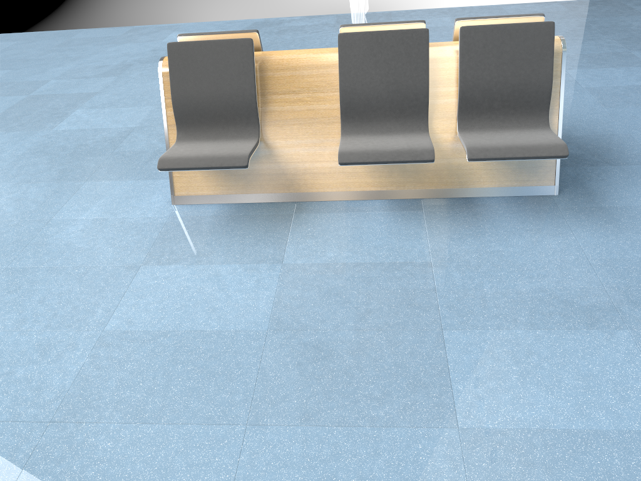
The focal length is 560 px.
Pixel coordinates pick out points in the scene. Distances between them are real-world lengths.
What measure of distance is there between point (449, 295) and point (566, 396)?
0.67 m

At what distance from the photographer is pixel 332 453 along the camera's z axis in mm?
1853

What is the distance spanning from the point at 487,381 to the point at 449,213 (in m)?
1.22

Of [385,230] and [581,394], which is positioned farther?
[385,230]

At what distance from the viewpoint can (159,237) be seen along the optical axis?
3091 mm

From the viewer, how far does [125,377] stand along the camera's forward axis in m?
2.21

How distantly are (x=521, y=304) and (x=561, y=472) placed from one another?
82 centimetres

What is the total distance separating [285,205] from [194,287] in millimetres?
859

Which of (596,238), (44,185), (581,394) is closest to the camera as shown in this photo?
(581,394)

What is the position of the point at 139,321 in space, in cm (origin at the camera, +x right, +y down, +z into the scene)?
(-81, 36, 249)

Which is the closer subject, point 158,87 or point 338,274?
point 338,274

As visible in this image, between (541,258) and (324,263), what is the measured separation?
3.45 feet

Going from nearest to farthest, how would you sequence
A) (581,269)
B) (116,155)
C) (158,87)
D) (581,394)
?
1. (581,394)
2. (581,269)
3. (116,155)
4. (158,87)

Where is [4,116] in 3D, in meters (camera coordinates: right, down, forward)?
(-2.86, -1.12, 5.03)

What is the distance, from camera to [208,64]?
10.2ft

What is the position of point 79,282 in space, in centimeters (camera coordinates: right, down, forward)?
(-121, 21, 278)

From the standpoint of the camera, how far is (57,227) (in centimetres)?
327

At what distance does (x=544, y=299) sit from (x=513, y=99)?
119cm

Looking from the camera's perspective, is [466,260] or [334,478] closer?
[334,478]

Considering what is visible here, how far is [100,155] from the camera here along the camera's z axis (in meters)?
4.13

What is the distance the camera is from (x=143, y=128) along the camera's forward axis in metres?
4.54

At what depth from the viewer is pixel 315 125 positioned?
3209 millimetres

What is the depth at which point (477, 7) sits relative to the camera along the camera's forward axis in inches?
295
